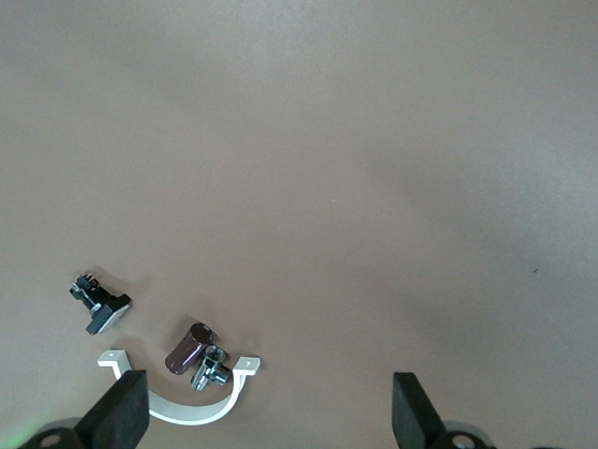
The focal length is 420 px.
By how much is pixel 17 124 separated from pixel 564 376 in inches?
24.69

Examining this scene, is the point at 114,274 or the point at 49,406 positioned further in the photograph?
the point at 49,406

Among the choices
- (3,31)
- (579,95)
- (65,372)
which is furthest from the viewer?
(65,372)

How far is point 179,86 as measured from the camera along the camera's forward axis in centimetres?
39.1

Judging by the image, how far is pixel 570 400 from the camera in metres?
0.436

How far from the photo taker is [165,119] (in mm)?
403

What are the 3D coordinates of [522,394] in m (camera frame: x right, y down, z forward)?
(0.242, 0.184, 0.442)

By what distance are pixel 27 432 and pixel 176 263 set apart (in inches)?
15.21

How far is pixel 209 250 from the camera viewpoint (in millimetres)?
442

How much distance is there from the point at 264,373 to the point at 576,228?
14.07 inches

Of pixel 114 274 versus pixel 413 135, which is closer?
pixel 413 135

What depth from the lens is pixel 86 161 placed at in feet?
1.410

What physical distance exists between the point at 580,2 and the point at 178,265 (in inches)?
16.95

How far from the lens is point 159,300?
474 mm

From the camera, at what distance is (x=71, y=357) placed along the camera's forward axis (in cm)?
52.2

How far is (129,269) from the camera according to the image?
1.529ft

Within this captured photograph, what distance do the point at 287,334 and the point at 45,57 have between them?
0.373 metres

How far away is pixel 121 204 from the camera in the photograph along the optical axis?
17.33 inches

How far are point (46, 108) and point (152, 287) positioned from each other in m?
0.215

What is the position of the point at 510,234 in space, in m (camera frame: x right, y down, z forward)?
(0.199, 0.009, 0.389)

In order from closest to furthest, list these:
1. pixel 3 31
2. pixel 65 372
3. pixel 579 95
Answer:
pixel 579 95 < pixel 3 31 < pixel 65 372

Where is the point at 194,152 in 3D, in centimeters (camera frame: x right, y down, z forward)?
(-10.3, -7.0, 41.0)
